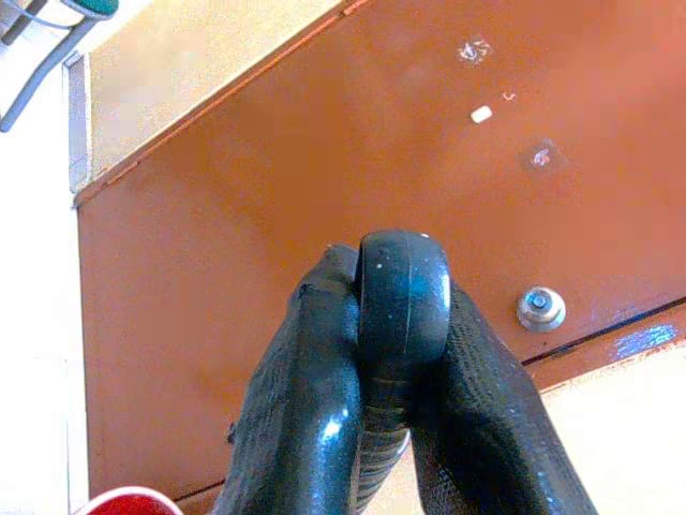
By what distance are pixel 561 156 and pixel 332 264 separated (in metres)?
0.655

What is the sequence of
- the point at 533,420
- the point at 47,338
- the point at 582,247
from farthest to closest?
the point at 47,338, the point at 582,247, the point at 533,420

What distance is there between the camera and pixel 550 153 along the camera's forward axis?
0.643 meters

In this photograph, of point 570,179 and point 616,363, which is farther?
point 570,179

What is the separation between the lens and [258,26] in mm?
1020

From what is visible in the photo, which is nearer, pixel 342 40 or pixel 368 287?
pixel 368 287

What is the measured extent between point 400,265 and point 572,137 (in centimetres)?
67.9

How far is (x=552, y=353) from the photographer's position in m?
0.546

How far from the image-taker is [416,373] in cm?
6.6

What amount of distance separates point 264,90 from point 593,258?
75.2cm

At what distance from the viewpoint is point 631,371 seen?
51.2cm

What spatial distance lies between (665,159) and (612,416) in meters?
0.338

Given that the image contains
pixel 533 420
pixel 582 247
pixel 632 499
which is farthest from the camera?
pixel 582 247

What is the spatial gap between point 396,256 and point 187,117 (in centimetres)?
110.8

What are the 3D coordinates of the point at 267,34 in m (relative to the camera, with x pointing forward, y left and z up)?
(1.001, 0.178, 0.498)

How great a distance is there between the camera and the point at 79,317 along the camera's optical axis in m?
1.008

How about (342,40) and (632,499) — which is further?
(342,40)

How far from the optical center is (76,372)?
931 mm

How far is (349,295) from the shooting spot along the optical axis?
7.0 centimetres

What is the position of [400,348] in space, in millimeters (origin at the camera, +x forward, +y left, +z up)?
(64, -8, -14)

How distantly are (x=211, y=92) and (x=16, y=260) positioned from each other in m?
0.571

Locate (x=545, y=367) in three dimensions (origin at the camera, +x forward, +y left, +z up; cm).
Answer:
(54.5, -25.3, -14.7)

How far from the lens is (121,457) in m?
0.884
